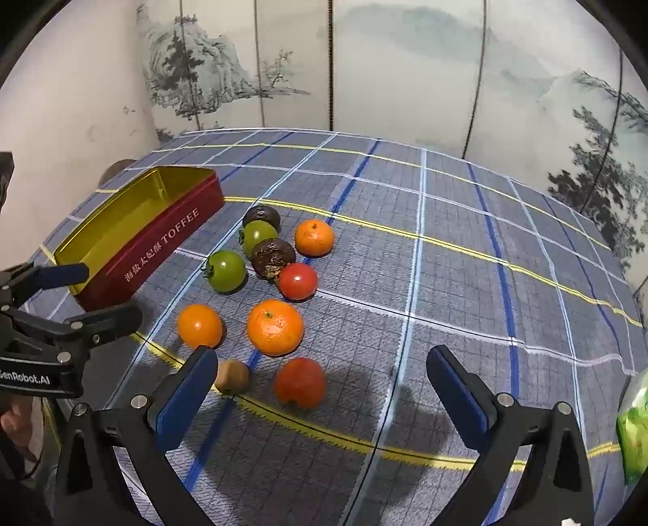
**Roughly how far is point (375, 435) from point (423, 184) in the actual scene?**
approximately 353 millimetres

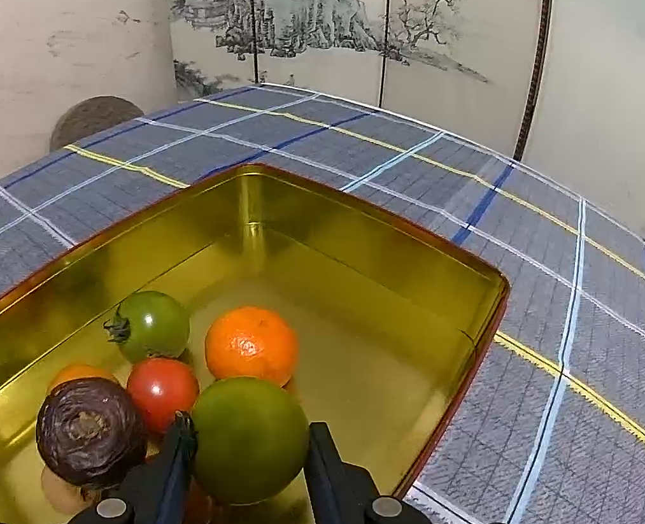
**Roughly how far is point (337, 270) from point (91, 393) in the actual scene?**
approximately 162 millimetres

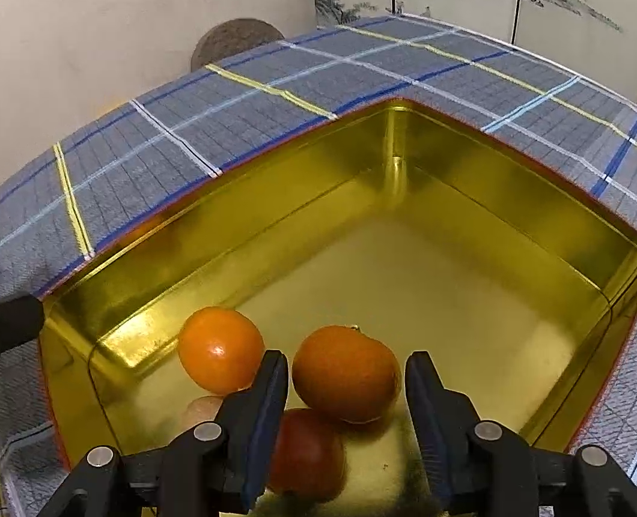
**Roughly how far is point (350, 514) from point (380, 138) in the actual scene?**
approximately 204 millimetres

